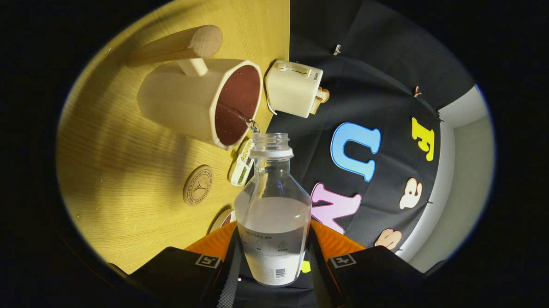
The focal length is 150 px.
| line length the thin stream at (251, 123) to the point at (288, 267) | 15.8 centimetres |
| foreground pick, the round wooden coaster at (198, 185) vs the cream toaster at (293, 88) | The round wooden coaster |
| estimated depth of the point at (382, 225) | 65.5 centimetres |
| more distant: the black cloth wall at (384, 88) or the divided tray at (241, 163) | The black cloth wall |
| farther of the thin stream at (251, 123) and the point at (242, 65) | The thin stream at (251, 123) |
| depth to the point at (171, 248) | 6.3 centimetres |
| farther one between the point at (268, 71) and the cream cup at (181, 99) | The point at (268, 71) |
